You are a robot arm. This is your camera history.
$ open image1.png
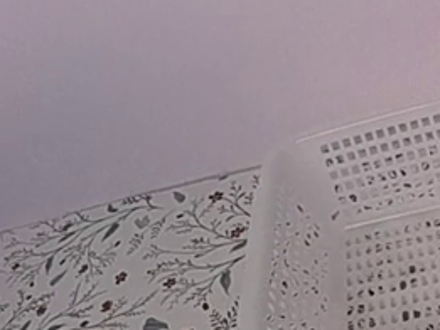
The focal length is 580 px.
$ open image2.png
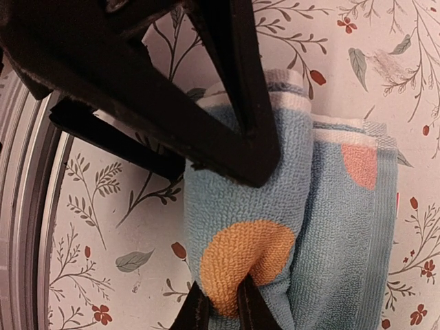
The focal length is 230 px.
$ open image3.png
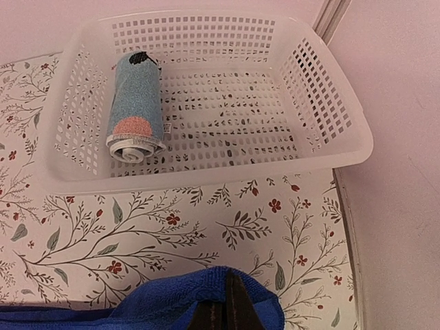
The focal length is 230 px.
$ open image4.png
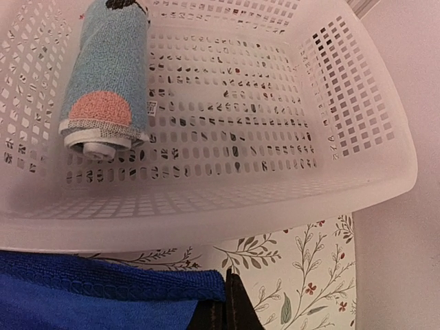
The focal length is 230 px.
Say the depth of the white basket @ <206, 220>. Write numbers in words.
four inches
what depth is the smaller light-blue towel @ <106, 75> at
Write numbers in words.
six inches
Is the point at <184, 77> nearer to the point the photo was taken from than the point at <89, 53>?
no
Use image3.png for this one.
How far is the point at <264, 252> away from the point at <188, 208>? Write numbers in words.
four inches
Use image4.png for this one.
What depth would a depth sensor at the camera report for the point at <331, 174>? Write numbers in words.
ten inches
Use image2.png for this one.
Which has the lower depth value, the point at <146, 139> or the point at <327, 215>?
the point at <327, 215>
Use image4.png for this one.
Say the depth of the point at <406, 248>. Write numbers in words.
eight inches
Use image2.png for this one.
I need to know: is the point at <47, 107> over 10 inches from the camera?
no
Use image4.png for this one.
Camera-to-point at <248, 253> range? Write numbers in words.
eight inches
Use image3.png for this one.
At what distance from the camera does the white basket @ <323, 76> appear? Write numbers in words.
eleven inches
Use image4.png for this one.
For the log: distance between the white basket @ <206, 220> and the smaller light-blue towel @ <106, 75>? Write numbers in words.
five inches
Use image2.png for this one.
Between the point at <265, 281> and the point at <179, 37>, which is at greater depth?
the point at <179, 37>
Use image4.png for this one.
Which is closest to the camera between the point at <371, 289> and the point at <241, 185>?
the point at <241, 185>
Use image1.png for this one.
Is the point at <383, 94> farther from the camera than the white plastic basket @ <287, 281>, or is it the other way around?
the point at <383, 94>
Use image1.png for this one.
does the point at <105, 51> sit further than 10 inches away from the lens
yes
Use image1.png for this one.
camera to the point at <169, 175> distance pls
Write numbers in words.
twenty-nine inches
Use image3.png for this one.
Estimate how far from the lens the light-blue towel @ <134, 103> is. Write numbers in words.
ten inches
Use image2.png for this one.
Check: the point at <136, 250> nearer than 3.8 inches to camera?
no
